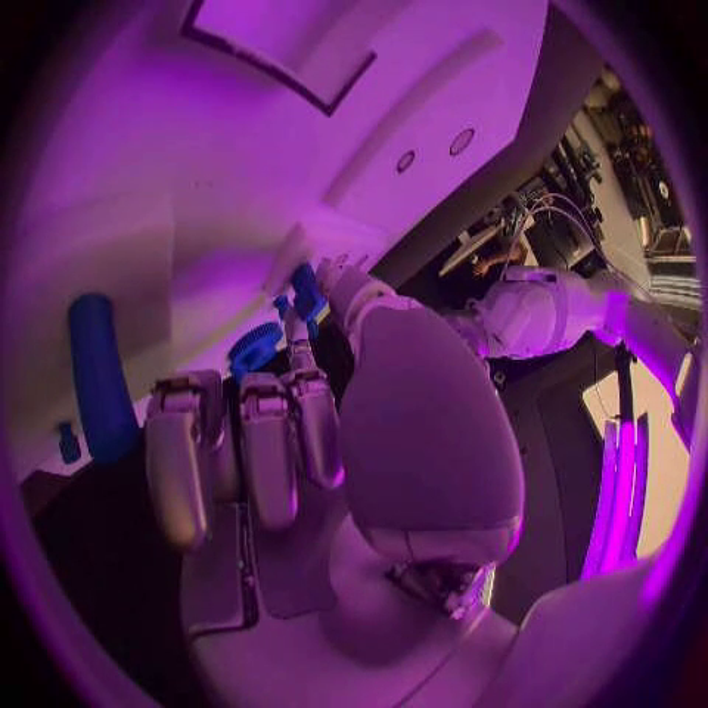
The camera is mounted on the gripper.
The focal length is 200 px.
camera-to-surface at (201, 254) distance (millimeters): 66
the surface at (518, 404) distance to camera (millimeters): 2029
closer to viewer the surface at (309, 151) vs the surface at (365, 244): surface at (309, 151)
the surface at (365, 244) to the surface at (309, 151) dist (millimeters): 105
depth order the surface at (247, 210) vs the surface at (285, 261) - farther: surface at (285, 261)
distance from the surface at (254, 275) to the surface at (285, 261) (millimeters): 20
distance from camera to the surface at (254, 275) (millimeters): 108
